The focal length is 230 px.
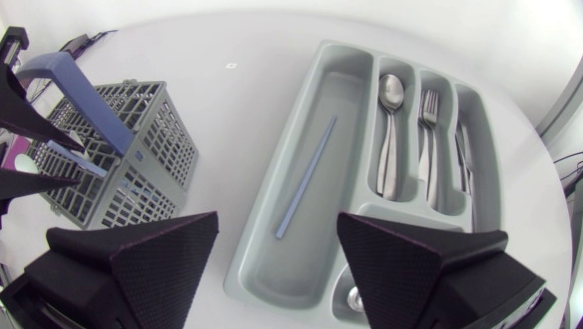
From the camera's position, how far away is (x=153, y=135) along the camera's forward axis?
173 mm

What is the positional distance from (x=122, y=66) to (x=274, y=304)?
613 mm

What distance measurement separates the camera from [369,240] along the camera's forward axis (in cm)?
7.9

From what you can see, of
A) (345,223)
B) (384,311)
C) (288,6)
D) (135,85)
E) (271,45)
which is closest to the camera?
(384,311)

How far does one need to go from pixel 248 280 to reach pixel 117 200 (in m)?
0.130

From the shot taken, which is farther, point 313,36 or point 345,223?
point 313,36

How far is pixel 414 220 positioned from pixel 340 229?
0.131 m

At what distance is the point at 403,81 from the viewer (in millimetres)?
305

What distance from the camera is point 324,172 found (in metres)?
0.261

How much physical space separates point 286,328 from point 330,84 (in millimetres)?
331

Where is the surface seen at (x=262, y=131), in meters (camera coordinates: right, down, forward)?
(-0.039, -0.043, 0.296)

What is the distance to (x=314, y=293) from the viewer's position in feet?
0.602

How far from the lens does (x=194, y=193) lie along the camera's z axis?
251 mm

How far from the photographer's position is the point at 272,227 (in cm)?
22.7

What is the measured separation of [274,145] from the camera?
284mm

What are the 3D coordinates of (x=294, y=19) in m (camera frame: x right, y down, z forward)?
(0.013, -0.354, 0.476)

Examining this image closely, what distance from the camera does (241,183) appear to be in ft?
0.846

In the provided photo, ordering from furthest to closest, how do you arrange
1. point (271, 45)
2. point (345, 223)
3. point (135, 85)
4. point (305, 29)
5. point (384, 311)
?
1. point (305, 29)
2. point (271, 45)
3. point (135, 85)
4. point (345, 223)
5. point (384, 311)

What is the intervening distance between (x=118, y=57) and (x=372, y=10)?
708 mm

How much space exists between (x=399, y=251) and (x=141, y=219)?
20.1 centimetres

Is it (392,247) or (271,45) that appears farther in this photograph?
(271,45)

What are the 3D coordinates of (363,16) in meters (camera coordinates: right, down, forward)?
(0.190, -0.374, 0.469)
